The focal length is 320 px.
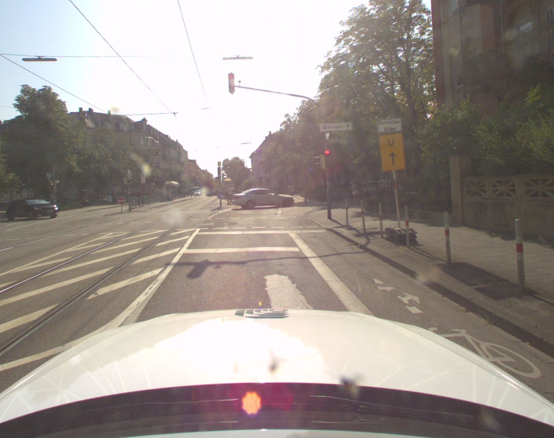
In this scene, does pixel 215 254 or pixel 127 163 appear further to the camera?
pixel 127 163

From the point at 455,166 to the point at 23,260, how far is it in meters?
11.8

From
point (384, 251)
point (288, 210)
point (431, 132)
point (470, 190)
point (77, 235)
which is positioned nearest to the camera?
point (384, 251)

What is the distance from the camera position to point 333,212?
59.2ft

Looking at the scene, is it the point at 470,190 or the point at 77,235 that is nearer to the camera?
the point at 470,190

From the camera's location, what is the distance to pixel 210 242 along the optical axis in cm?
942

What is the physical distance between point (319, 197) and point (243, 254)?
82.3ft

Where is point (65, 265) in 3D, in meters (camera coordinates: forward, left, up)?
(6.79, 4.54, -0.97)

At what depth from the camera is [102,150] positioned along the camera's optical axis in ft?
160

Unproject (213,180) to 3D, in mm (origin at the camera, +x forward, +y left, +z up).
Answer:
(26488, 5377, 3175)

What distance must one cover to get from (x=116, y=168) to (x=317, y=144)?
32752 mm

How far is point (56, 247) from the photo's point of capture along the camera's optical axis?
9576 mm

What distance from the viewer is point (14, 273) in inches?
248

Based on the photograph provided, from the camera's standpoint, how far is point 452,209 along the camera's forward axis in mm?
10188

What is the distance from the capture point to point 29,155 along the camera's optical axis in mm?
30861

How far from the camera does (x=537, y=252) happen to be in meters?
6.26

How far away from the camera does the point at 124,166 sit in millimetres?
50508

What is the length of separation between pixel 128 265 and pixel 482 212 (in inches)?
350

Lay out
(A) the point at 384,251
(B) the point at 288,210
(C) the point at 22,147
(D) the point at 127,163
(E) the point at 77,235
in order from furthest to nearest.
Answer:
(D) the point at 127,163 → (C) the point at 22,147 → (B) the point at 288,210 → (E) the point at 77,235 → (A) the point at 384,251

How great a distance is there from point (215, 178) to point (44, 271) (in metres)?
20.7

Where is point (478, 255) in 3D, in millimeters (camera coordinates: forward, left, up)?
(6380, -3708, -637)

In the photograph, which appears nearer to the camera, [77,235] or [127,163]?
[77,235]

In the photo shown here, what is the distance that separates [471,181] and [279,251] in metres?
5.87
